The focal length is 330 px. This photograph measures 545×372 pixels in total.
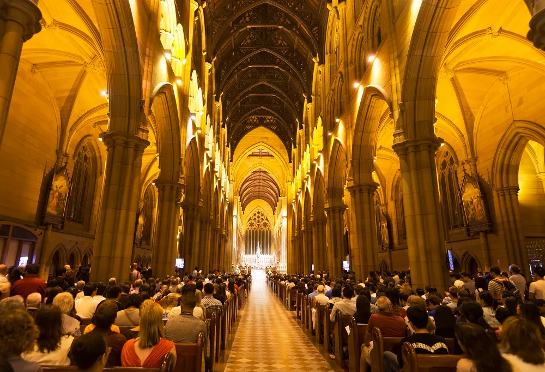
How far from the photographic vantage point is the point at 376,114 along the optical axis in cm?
1214

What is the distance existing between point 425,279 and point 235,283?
9.06 m

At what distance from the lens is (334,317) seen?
18.9 feet

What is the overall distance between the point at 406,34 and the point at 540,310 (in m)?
7.09

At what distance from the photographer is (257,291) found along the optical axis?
22.9 meters

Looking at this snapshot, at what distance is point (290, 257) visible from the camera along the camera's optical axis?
36.1 meters

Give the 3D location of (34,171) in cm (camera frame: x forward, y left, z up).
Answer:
(1429, 1022, 64)

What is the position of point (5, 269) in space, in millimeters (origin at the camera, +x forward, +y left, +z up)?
(7062, 5662, -1764)

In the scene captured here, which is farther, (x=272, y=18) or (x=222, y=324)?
(x=272, y=18)

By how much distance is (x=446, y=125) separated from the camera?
53.8ft

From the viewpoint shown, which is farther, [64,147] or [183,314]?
[64,147]

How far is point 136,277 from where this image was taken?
33.4ft

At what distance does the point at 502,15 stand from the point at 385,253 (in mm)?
17312

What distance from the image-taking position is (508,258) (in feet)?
44.9

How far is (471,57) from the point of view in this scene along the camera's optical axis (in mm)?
12766

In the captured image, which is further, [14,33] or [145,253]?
[145,253]

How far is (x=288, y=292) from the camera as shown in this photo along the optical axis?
1372 cm

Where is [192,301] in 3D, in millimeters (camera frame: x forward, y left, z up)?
(3918, 947, -1357)

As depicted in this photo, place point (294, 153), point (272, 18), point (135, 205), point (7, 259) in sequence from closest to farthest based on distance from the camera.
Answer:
1. point (135, 205)
2. point (7, 259)
3. point (272, 18)
4. point (294, 153)

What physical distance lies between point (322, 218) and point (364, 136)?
9.54 meters

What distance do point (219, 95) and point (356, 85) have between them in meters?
16.1

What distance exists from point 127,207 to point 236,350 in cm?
405

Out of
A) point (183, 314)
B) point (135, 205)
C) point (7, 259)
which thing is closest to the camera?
point (183, 314)
